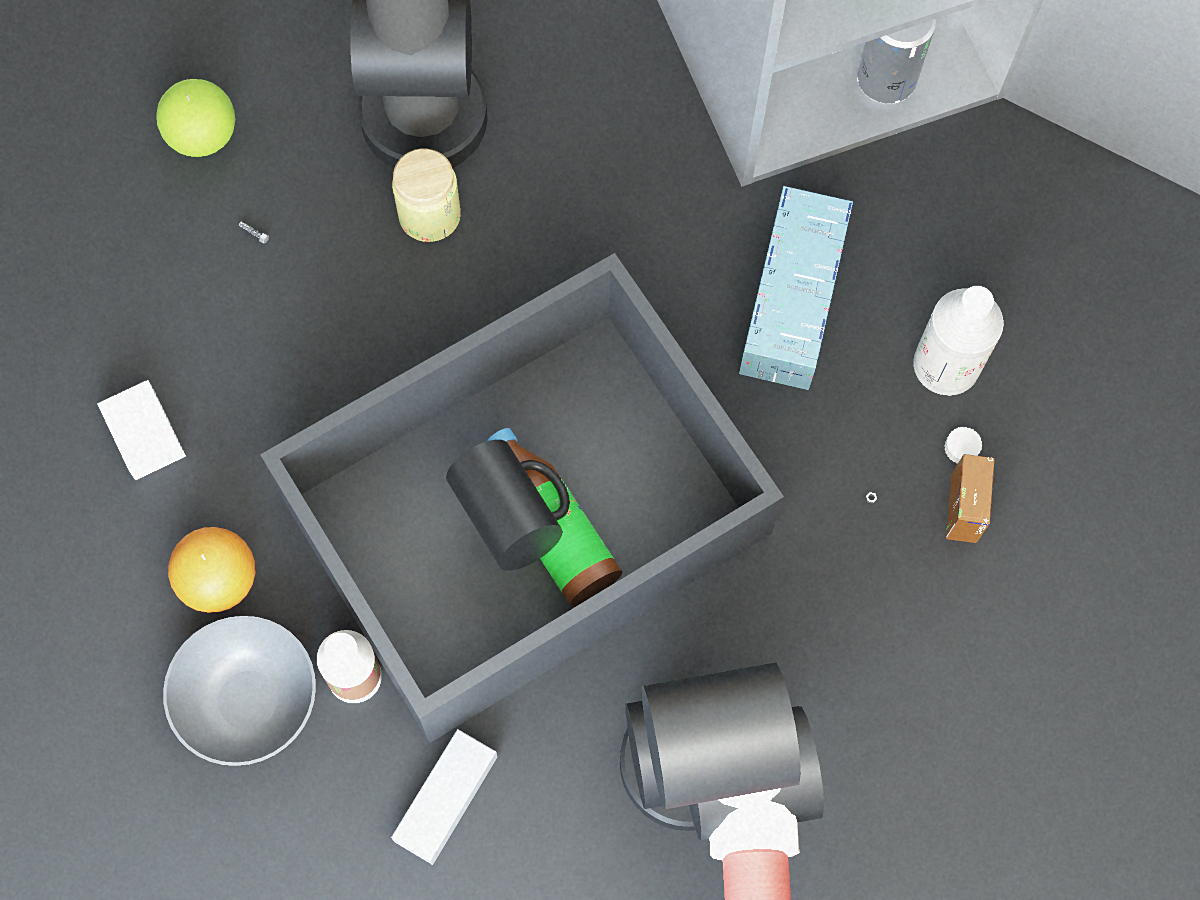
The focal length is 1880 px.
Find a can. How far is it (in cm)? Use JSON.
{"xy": [894, 63], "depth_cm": 196.6}
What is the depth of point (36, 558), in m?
1.880
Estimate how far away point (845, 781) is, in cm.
181.4
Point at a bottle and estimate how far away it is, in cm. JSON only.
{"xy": [349, 666], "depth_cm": 174.4}
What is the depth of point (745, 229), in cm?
200.9
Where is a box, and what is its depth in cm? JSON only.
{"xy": [796, 288], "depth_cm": 191.8}
